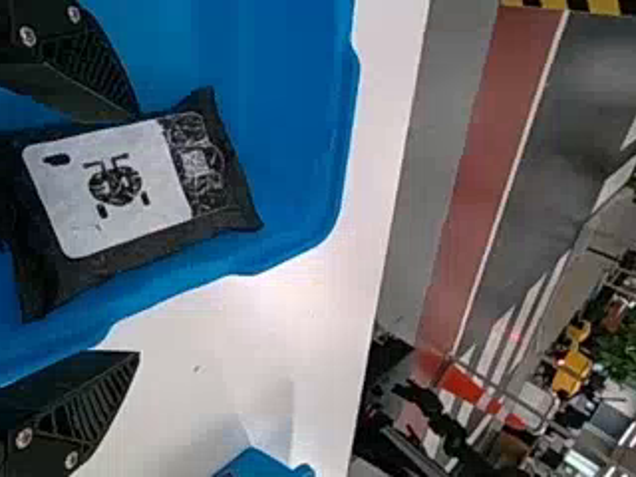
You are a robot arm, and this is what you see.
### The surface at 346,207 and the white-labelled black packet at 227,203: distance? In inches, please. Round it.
8

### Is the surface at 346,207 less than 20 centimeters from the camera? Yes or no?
no

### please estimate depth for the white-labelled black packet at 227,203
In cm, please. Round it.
26

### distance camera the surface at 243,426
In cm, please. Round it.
46

